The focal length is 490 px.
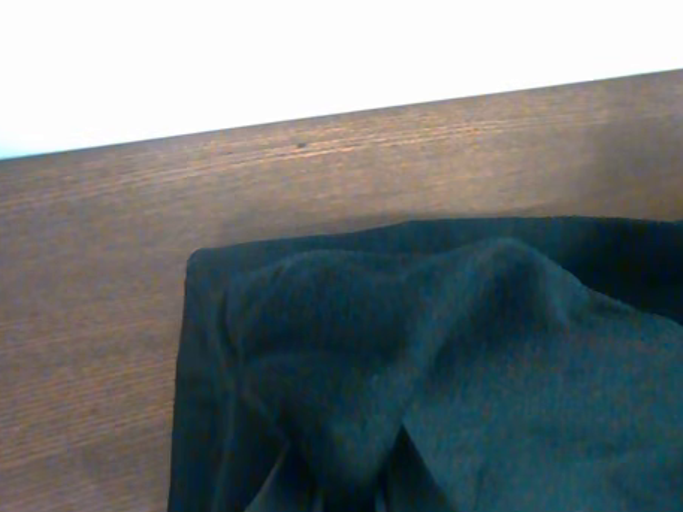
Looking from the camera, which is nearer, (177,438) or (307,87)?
(177,438)

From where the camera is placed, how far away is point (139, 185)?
0.26 metres

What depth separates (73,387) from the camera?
0.23 m

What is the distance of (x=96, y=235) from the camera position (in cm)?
24.9

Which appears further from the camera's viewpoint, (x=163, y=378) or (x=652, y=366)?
(x=652, y=366)

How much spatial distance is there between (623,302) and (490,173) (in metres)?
0.11

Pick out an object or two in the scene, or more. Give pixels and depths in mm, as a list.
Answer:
- dark fabric [504, 357]: 245 mm

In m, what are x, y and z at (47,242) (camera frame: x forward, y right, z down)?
(0.243, -0.146, -0.007)

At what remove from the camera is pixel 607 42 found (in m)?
0.31

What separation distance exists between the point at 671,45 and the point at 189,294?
14.19 inches

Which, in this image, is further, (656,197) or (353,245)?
(656,197)

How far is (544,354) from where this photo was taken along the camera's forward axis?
0.25 m

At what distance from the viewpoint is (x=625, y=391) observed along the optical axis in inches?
10.05

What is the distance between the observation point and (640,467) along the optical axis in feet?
0.84

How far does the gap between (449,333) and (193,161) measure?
165mm

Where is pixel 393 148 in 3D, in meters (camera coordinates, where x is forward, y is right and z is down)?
(0.296, 0.032, -0.066)

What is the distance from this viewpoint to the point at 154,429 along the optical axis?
0.23 m

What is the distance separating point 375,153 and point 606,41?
16.8cm
